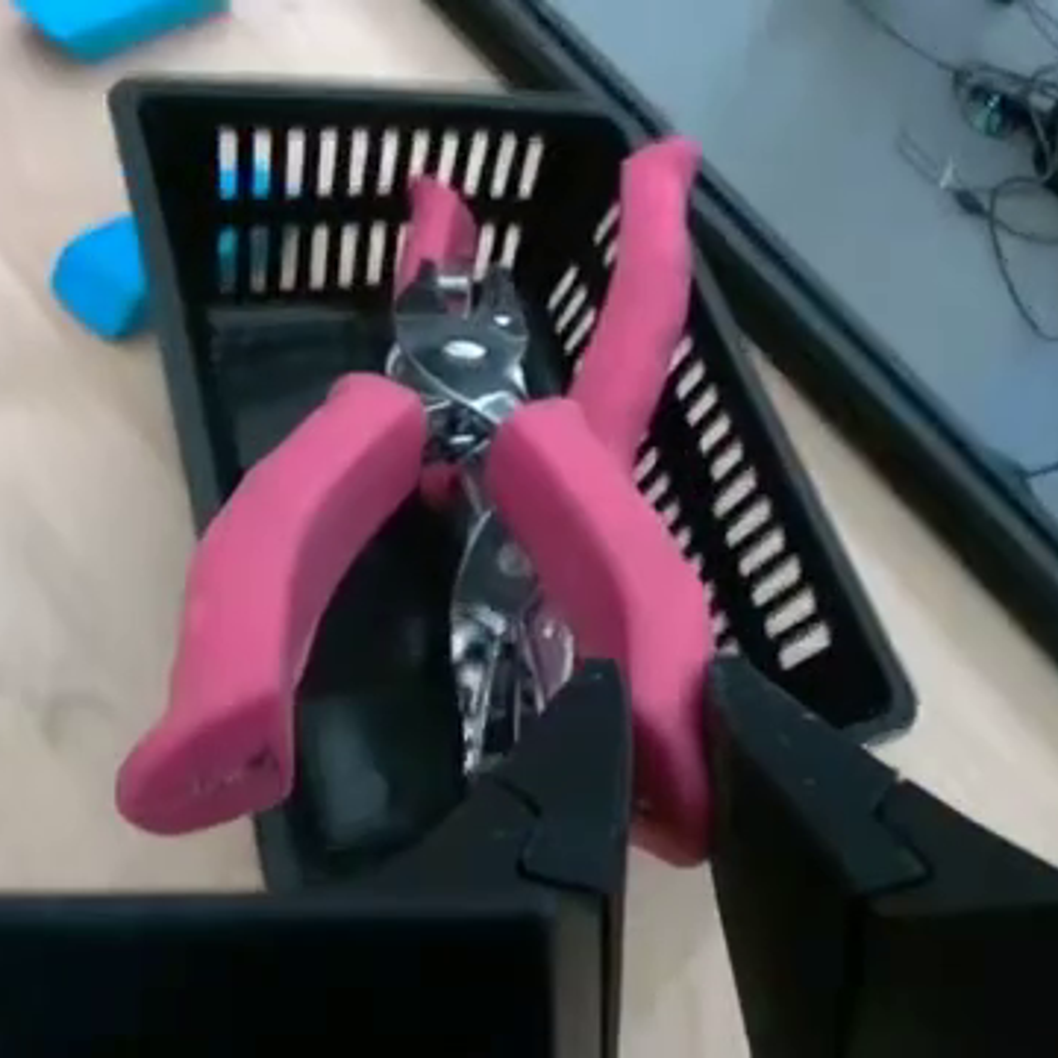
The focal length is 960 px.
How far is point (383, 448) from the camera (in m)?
0.135
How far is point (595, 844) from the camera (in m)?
0.065
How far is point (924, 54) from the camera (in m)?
2.245
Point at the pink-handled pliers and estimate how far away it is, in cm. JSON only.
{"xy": [180, 774], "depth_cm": 10.0}
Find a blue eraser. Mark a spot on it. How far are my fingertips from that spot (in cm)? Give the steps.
Where the fingertips would meet: at (660, 699), depth ≈ 10.9 cm
Blue eraser: at (101, 283), depth ≈ 20.9 cm
Ahead = object depth - fingertip depth = 20.9 - 10.9 = 10.0 cm
Right of the fingertips ≈ -11.3 cm
Down from the fingertips ≈ -7.4 cm
Straight-line distance = √(ahead² + right² + down²) = √(10.0² + (-11.3)² + (-7.4)²) = 16.8 cm
